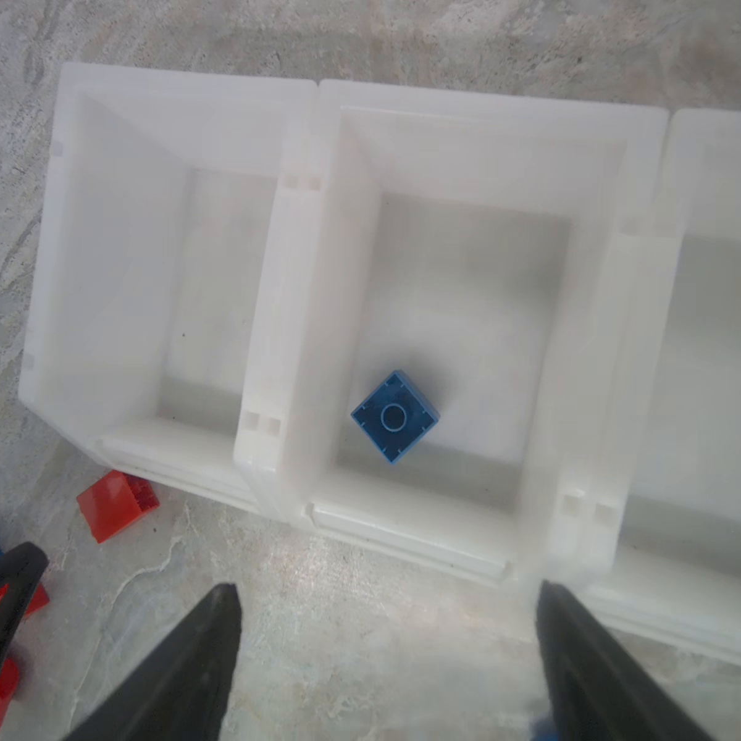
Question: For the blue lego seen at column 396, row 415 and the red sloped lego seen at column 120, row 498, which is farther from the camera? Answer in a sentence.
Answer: The red sloped lego is farther.

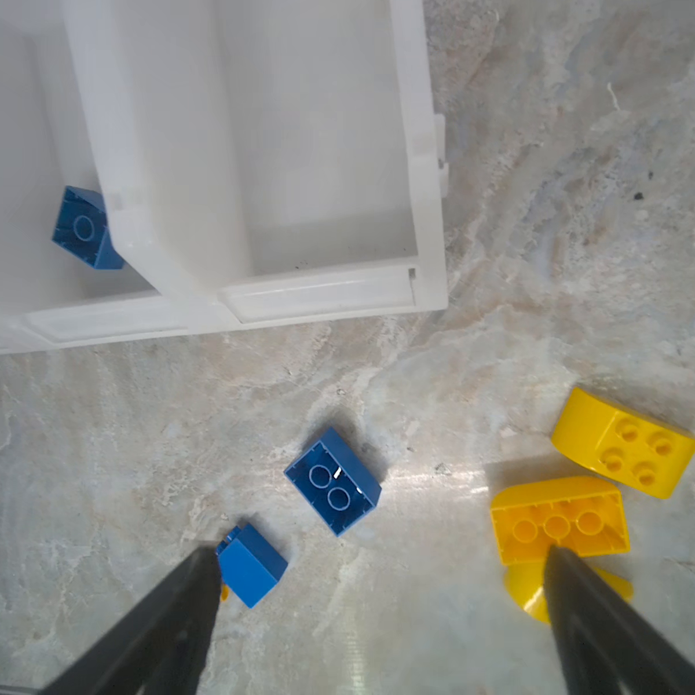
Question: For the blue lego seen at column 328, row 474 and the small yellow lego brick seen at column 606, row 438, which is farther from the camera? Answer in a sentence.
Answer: The blue lego is farther.

